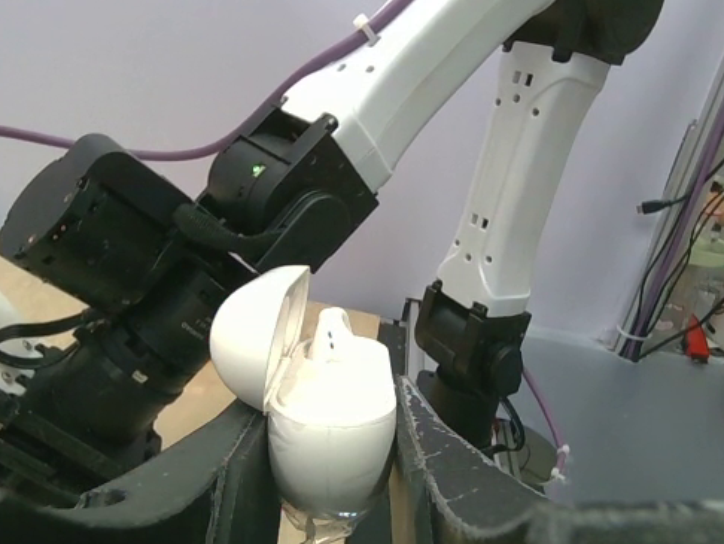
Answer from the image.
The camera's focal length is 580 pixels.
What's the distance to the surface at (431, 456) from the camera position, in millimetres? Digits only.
93
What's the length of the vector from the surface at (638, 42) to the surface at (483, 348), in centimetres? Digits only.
23.6
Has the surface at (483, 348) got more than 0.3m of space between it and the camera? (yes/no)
yes
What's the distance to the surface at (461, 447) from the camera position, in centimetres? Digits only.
9.8
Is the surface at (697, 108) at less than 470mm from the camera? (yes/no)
no
